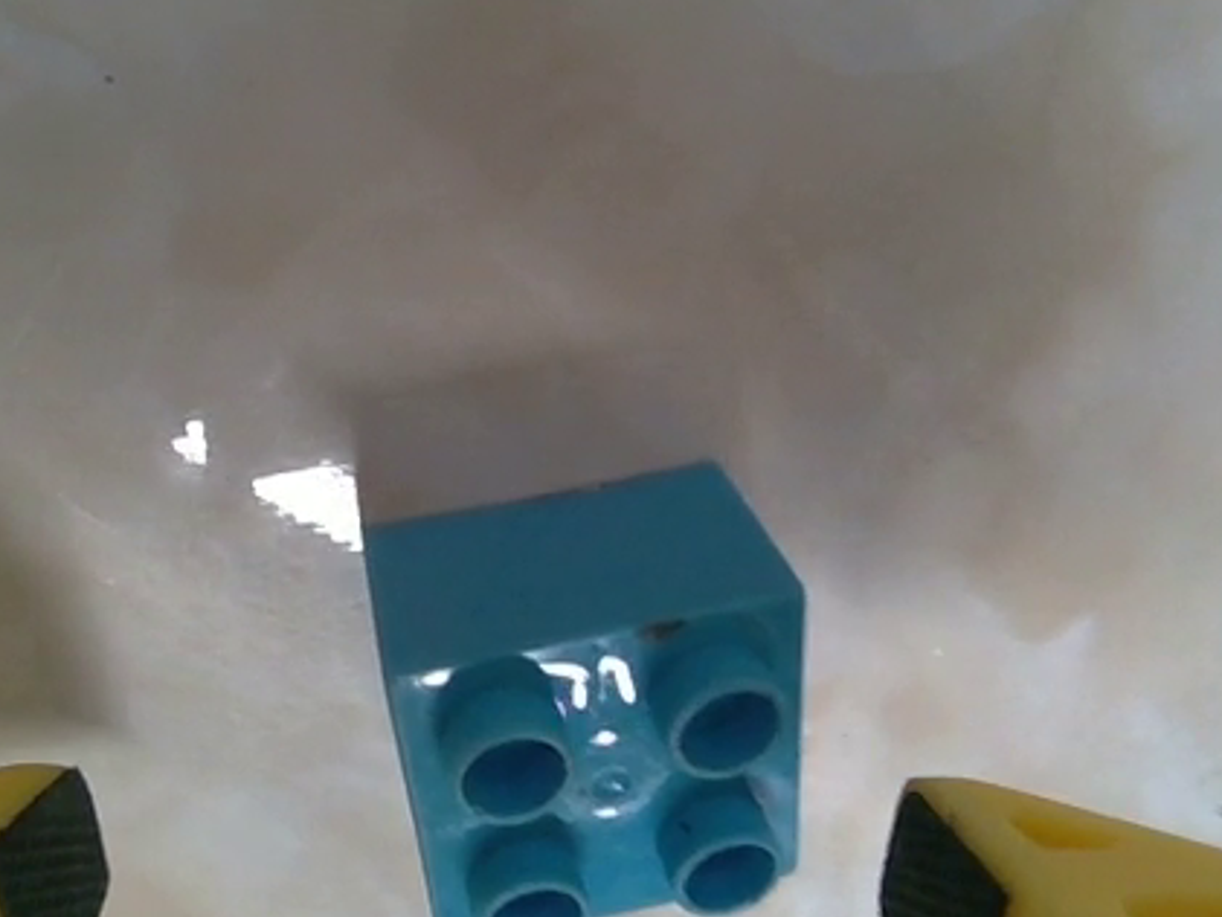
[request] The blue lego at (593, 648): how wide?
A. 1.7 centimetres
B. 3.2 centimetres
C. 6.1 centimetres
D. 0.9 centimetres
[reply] B. 3.2 centimetres
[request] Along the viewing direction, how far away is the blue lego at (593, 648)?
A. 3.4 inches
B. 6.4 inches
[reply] A. 3.4 inches
